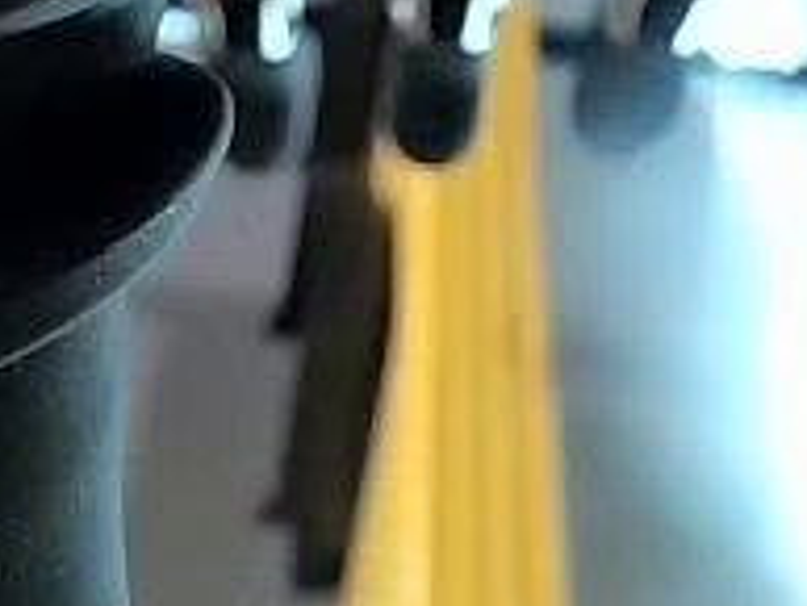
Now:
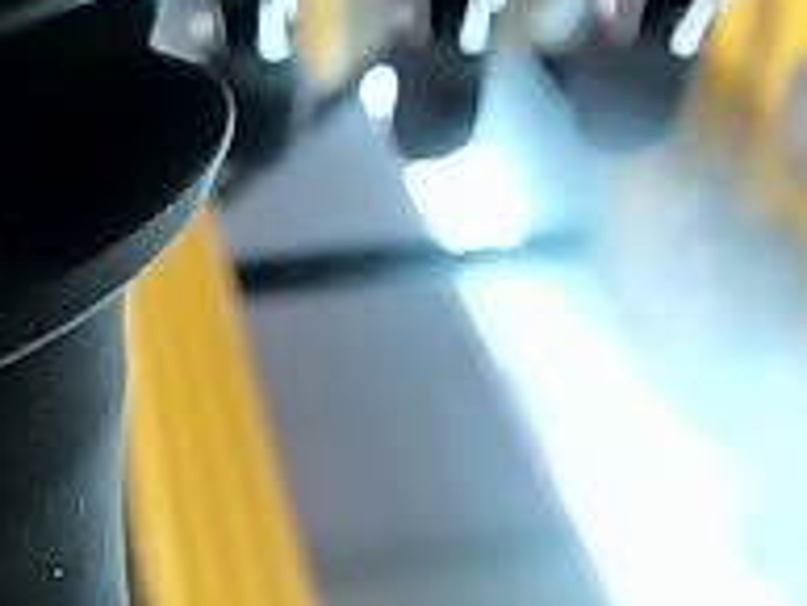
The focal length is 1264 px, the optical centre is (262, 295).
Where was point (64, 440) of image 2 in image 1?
on the gripper
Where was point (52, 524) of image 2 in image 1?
on the gripper
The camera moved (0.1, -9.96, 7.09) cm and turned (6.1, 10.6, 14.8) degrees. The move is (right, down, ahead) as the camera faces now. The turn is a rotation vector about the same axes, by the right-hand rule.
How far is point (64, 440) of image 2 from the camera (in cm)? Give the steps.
In image 1: it moves with the camera, so can't triangulate
Depth ≈ 7.2 cm
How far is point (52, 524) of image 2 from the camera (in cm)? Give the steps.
In image 1: it moves with the camera, so can't triangulate
Depth ≈ 7.5 cm
